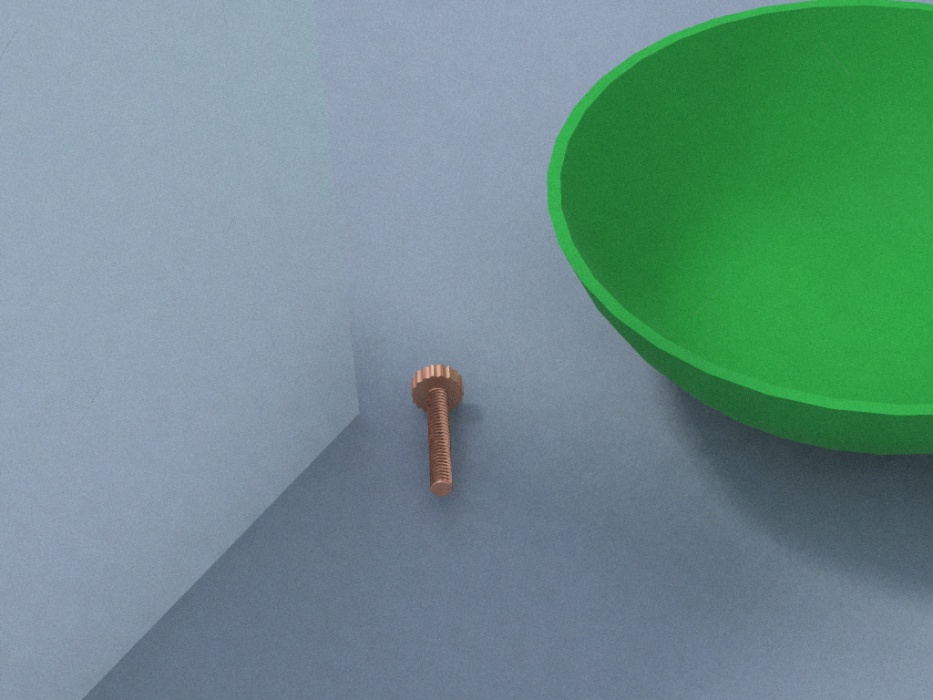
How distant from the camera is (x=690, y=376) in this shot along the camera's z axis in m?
0.413

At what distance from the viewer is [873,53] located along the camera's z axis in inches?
19.76

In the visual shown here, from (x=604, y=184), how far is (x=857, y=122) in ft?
0.244

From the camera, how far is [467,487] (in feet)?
1.463

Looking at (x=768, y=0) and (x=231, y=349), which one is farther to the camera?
(x=768, y=0)

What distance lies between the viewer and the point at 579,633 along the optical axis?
41.4 centimetres

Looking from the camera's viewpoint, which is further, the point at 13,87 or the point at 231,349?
the point at 231,349

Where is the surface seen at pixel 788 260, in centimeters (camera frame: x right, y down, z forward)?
(7.8, -2.2, 49.2)

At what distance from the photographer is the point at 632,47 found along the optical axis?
1.866ft

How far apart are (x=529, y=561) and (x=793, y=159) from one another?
0.137 meters

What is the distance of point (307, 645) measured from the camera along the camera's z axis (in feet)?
1.361

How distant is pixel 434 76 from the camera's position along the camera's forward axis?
1.847 ft

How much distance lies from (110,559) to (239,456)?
0.132 feet

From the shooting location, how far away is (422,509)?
17.39 inches

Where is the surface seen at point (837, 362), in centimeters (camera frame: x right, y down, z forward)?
(8.5, 0.3, 46.4)

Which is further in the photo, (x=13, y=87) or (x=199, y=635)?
(x=199, y=635)

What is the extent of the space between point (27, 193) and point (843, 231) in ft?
0.758
